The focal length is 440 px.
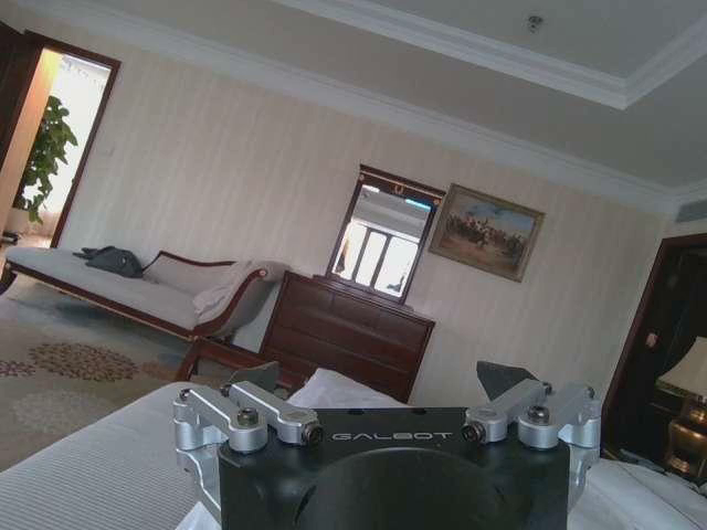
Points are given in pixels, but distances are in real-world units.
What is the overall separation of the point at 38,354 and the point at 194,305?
0.951m

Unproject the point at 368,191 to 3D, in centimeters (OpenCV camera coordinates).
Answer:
(10.7, -62.1, 346.1)

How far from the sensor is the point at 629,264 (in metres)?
3.370

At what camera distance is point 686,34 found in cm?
195.5

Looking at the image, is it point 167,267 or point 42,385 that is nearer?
point 42,385

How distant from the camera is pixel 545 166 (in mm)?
3416

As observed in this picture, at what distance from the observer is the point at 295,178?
3.523m

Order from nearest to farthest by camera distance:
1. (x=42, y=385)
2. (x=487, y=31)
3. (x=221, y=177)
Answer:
(x=42, y=385)
(x=487, y=31)
(x=221, y=177)

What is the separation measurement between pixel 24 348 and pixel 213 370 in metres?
1.083

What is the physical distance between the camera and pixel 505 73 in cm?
254.0

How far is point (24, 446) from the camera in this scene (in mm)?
1625

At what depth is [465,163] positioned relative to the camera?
135.99 inches

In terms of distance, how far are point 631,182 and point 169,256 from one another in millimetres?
3700

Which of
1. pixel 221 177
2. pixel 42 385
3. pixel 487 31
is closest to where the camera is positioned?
pixel 42 385

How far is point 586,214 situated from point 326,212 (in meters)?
2.045

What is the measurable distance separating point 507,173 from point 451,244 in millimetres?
715

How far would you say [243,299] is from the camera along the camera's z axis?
9.526ft

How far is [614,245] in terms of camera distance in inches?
133.06

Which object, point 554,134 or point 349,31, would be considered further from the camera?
point 554,134

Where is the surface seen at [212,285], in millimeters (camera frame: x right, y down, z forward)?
(-1118, 124, 3422)

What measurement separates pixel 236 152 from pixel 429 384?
7.965 ft

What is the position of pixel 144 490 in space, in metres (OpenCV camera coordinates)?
(-0.456, 0.480, 0.935)

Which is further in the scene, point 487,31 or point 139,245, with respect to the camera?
point 139,245
